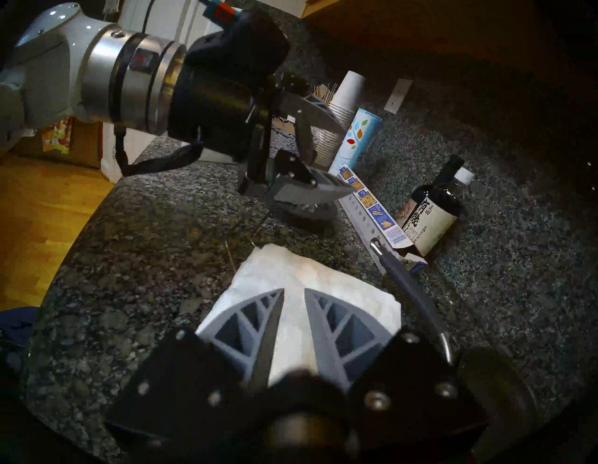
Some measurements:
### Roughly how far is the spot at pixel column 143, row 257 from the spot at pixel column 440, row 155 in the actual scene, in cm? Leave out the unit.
61.4

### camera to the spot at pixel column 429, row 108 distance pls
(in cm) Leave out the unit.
54.4

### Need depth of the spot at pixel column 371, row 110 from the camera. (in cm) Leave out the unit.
77.3

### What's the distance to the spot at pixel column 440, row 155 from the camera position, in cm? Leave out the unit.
50.3

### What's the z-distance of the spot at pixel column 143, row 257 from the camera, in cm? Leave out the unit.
23.3

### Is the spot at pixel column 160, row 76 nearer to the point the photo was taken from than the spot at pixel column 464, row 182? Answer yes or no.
Yes.

